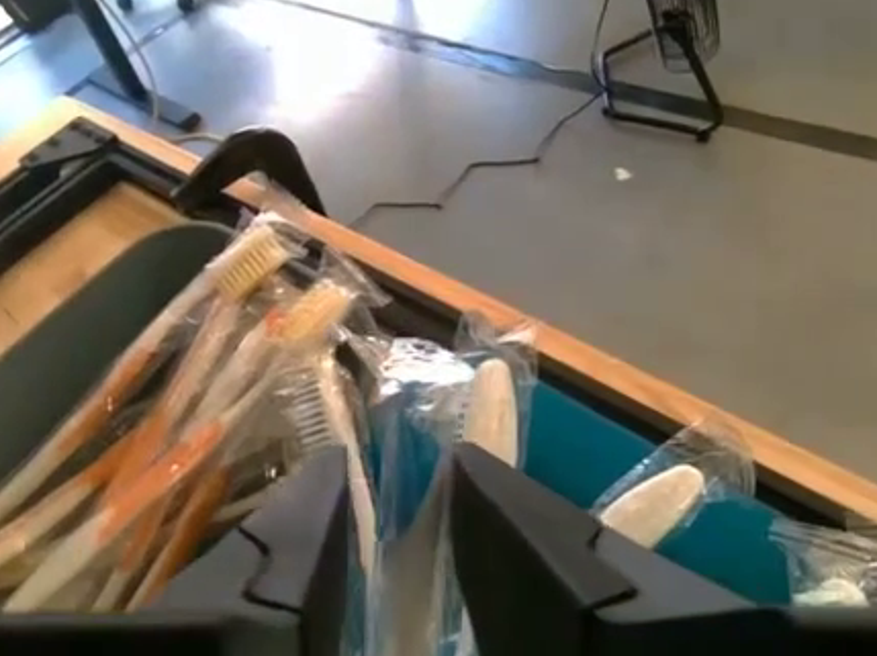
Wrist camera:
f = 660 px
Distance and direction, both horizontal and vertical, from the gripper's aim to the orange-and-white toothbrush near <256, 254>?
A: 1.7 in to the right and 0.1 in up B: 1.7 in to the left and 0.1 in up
B

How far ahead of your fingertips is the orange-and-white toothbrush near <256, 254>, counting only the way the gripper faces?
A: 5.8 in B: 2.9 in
A

